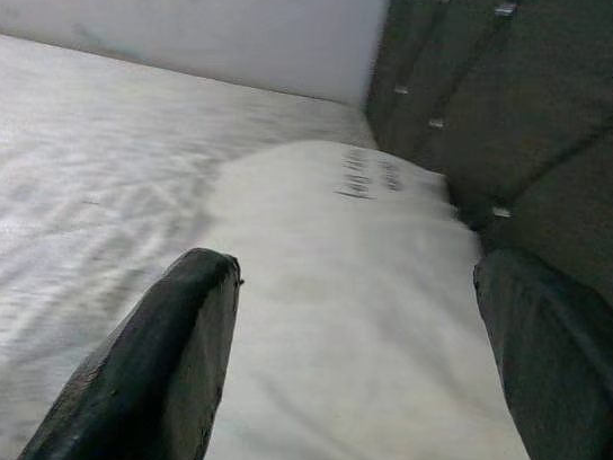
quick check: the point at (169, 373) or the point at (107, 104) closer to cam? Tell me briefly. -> The closer one is the point at (169, 373).
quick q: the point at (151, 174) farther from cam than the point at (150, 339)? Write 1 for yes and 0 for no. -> 1
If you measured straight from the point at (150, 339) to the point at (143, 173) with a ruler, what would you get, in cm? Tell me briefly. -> Just about 74.5 cm.
